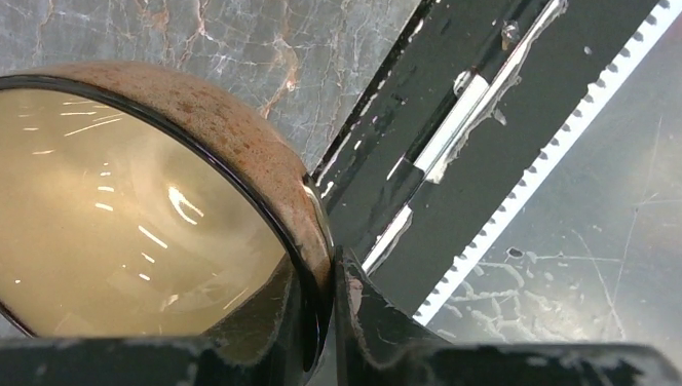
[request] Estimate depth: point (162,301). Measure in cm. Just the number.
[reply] 17
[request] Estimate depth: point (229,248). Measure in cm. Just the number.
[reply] 17
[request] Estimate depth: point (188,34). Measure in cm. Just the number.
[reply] 28
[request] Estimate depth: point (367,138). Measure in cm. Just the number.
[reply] 30
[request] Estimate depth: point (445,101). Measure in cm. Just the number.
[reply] 29
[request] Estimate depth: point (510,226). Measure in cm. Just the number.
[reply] 31
